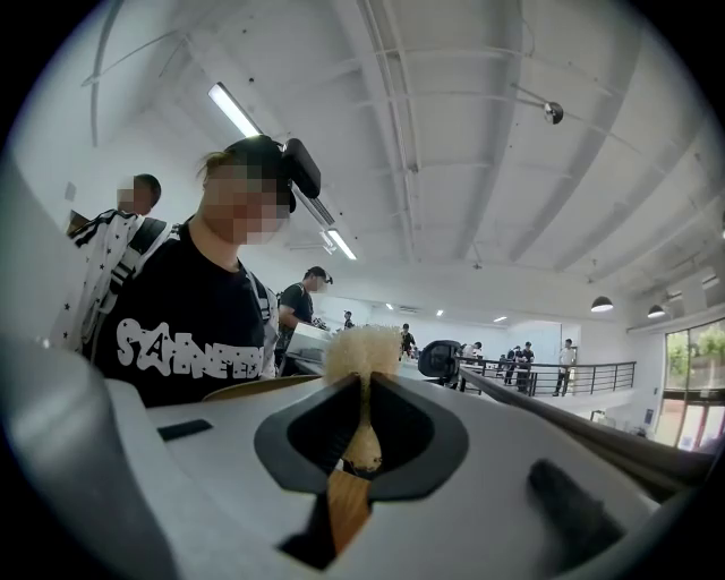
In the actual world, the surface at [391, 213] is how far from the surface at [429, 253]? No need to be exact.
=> Around 6 ft.
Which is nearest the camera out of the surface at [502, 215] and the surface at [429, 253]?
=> The surface at [502, 215].
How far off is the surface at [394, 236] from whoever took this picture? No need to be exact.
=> Around 13 ft.
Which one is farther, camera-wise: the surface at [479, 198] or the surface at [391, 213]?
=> The surface at [391, 213].
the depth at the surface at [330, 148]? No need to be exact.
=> Around 7 ft.
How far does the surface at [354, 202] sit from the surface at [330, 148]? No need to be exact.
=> Around 4 ft.
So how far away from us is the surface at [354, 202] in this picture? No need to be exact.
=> Around 11 ft.
